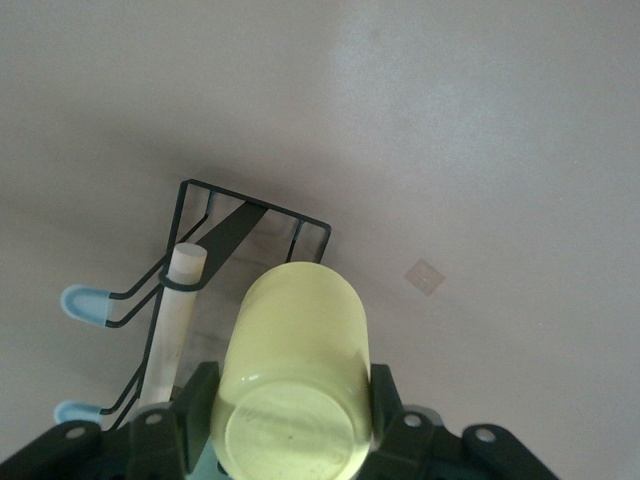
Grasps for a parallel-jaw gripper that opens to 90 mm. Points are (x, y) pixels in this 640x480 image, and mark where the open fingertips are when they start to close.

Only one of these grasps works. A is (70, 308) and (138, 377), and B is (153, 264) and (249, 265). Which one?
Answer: B

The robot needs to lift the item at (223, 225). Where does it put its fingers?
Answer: [[154, 275], [222, 349]]

